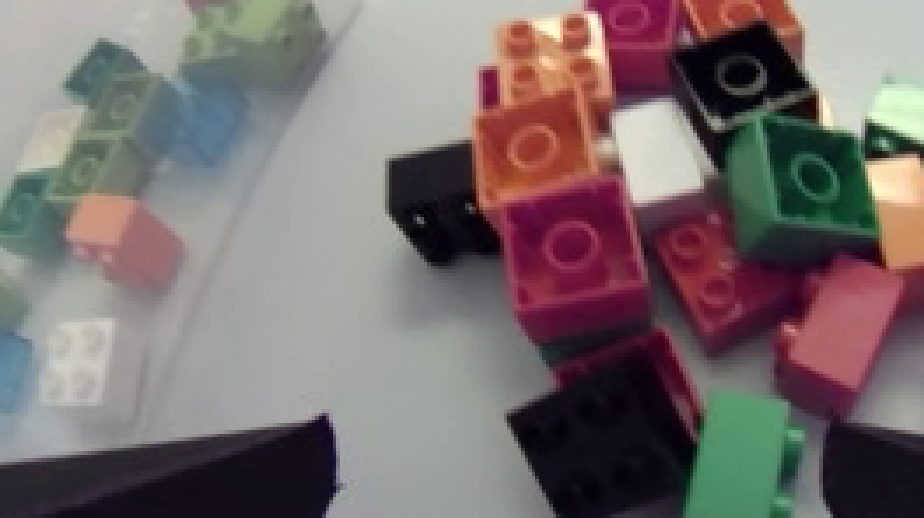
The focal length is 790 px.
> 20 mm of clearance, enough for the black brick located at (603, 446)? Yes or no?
No
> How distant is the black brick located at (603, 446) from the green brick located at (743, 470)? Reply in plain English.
~32 mm
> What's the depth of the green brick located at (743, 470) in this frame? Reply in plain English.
167 mm.
